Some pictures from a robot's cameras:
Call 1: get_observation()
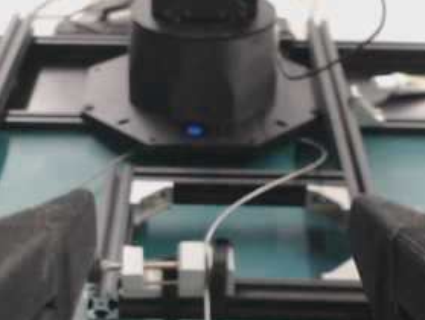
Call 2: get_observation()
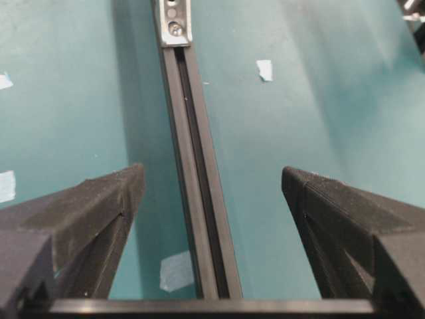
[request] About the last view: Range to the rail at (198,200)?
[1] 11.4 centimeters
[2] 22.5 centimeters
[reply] [2] 22.5 centimeters
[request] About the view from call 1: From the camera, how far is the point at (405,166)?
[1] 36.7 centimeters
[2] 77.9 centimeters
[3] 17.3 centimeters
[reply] [2] 77.9 centimeters
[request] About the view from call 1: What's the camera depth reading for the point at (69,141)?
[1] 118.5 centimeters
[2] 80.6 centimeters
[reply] [2] 80.6 centimeters
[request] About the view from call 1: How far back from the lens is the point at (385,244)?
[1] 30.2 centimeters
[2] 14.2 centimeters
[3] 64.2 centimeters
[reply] [2] 14.2 centimeters
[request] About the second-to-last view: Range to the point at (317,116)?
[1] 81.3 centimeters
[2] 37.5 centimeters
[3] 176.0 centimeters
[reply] [1] 81.3 centimeters
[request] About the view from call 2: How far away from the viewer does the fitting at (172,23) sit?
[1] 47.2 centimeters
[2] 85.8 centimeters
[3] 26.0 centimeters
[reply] [3] 26.0 centimeters
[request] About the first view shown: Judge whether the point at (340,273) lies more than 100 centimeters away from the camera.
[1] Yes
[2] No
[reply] [2] No
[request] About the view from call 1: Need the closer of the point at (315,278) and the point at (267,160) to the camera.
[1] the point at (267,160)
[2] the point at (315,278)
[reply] [2] the point at (315,278)
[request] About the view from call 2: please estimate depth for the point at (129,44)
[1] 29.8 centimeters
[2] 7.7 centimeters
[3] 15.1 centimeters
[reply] [1] 29.8 centimeters
